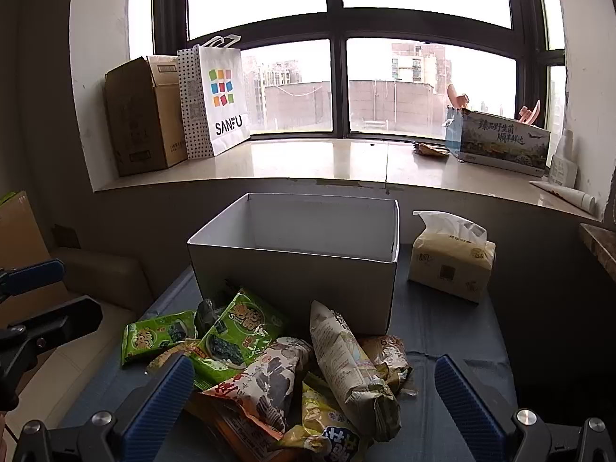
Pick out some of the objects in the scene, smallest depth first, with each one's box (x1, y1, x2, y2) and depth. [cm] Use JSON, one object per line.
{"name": "white snack bag", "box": [310, 301, 400, 441], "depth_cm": 19.5}
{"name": "green snack bag", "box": [190, 288, 286, 390], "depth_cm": 34.0}
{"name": "green snack bag", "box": [121, 311, 197, 366], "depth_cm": 38.1}
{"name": "tissue pack", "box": [408, 211, 495, 302], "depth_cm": 41.5}
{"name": "open gray box", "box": [187, 193, 399, 335], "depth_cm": 55.7}
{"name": "brown cardboard box", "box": [105, 55, 187, 176], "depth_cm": 67.5}
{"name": "white paper shopping bag", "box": [178, 36, 250, 159], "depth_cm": 84.1}

